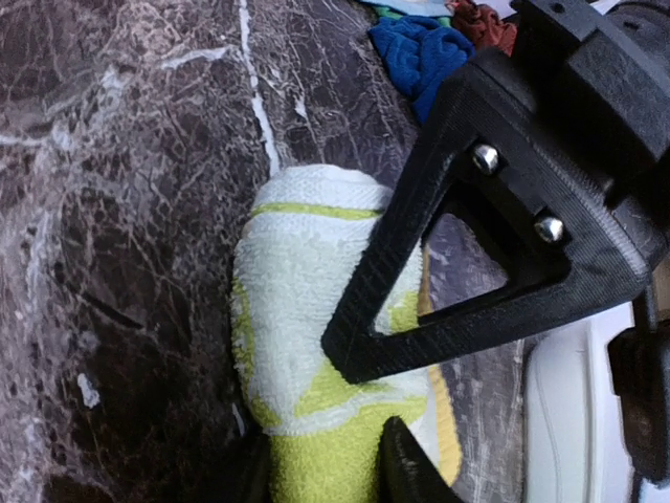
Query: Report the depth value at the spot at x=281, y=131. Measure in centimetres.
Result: 13.5
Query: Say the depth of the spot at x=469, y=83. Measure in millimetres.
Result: 67
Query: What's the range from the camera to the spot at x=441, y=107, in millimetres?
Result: 72
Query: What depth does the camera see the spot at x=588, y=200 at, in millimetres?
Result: 58
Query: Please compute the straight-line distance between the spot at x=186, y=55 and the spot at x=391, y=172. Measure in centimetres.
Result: 12.3
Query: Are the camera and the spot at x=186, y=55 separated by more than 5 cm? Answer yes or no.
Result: yes
